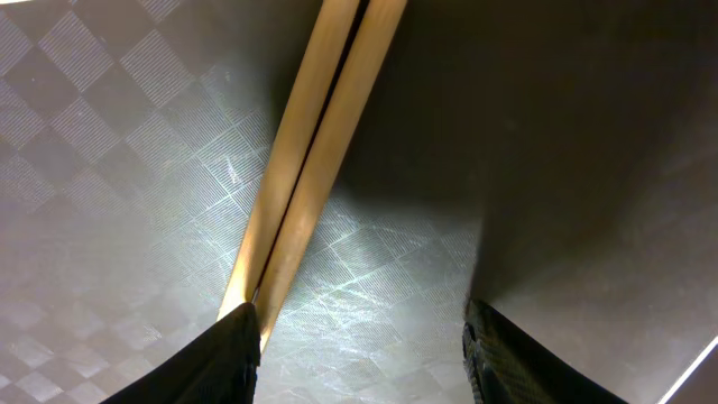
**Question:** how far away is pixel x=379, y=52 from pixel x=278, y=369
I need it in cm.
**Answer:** ~9.9 cm

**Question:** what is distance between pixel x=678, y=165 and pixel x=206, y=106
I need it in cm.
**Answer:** ~10.9 cm

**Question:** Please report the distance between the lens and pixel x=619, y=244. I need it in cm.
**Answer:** ~9.1 cm

